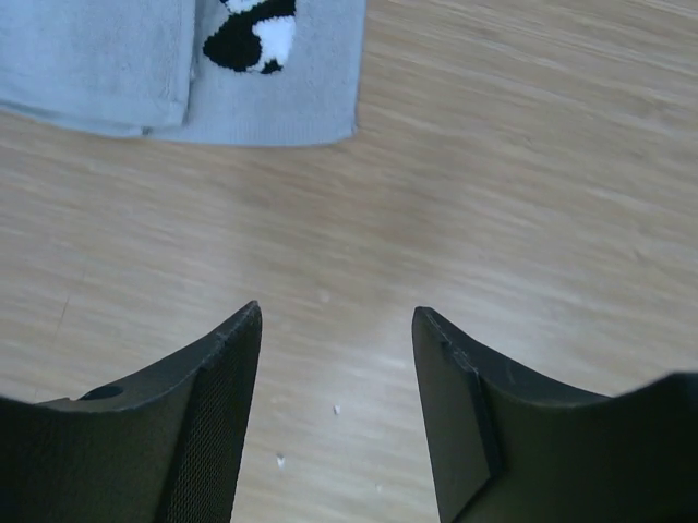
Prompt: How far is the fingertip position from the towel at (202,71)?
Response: Distance is 7.0 inches.

